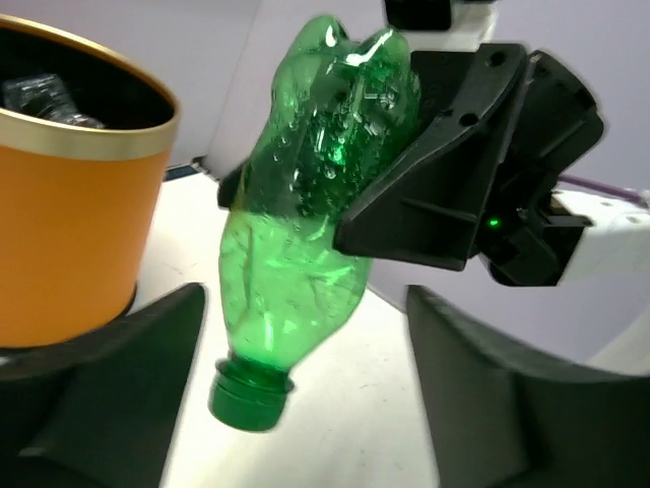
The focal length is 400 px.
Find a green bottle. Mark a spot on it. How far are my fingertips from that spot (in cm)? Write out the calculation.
Where the fingertips would meet: pixel (302, 292), depth ≈ 14.9 cm
Green bottle: pixel (343, 96), depth ≈ 15.9 cm
Forward = object depth - fingertip depth = 15.9 - 14.9 = 1.0 cm
Right of the fingertips ≈ 1.6 cm
Down from the fingertips ≈ -7.7 cm
Straight-line distance = sqrt(forward^2 + right^2 + down^2) = sqrt(1.0^2 + 1.6^2 + (-7.7)^2) = 7.9 cm
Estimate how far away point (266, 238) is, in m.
0.165
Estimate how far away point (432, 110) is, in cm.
19.5
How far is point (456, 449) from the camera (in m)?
0.095
